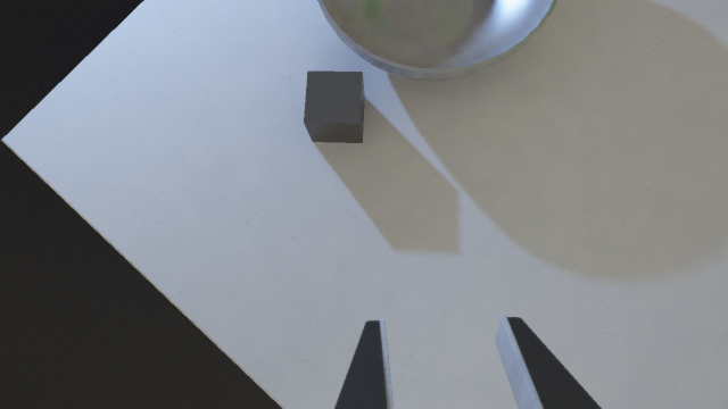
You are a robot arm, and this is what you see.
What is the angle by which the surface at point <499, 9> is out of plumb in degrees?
56 deg
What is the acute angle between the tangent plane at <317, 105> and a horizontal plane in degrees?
0 deg
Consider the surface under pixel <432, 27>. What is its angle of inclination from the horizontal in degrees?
0 deg
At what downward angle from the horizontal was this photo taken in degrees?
78 deg
